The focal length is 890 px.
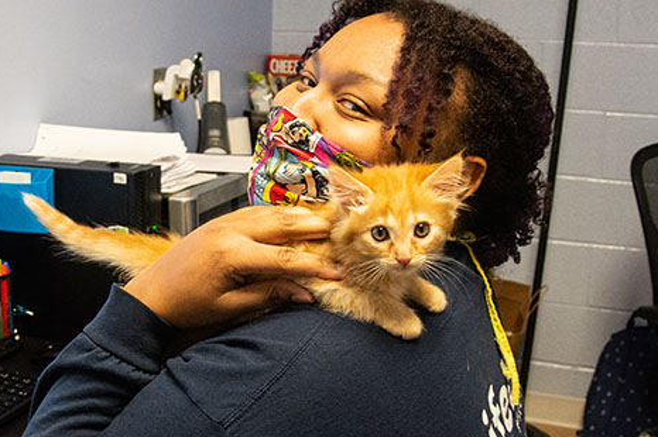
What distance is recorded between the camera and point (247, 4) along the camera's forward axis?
315cm

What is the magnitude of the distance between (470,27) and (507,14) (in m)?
2.20

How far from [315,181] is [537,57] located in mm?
2282

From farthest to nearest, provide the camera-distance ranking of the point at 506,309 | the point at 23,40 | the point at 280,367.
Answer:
the point at 506,309
the point at 23,40
the point at 280,367

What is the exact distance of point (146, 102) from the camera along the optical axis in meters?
2.55

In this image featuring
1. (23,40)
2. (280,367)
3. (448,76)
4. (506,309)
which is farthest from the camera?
(506,309)

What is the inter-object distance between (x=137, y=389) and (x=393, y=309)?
0.26 meters

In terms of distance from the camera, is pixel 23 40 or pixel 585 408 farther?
pixel 585 408

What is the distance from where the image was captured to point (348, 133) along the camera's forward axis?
1010 mm

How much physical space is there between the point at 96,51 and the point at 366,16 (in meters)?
1.30

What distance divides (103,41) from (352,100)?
1.46m

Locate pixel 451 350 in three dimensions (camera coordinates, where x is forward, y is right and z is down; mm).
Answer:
(868, 117, 129)

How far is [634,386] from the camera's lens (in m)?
3.01

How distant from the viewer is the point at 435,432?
0.80m

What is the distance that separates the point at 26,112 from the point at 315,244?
4.26ft

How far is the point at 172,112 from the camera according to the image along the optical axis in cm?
273

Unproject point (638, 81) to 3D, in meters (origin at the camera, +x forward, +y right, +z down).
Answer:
(3.06, 1.01, -0.45)

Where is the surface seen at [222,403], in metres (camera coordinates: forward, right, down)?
(0.74, -0.09, 0.16)

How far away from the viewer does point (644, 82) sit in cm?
306

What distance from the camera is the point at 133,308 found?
2.87ft

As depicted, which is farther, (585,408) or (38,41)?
(585,408)

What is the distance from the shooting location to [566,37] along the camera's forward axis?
3022mm

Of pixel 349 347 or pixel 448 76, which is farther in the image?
pixel 448 76
